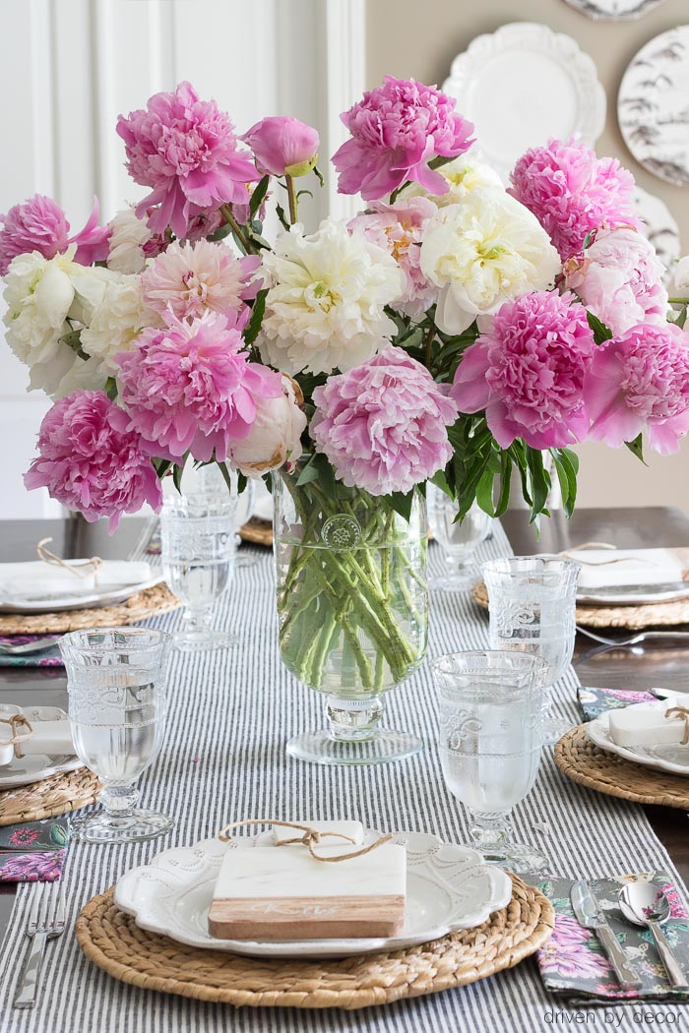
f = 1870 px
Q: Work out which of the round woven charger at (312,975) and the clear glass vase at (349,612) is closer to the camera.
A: round woven charger
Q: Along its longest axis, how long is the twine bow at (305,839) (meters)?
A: 0.12
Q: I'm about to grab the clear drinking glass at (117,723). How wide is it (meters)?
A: 0.08
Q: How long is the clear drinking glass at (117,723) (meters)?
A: 0.17
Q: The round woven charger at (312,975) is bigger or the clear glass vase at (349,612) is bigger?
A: round woven charger
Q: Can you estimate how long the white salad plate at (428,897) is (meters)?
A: 0.28
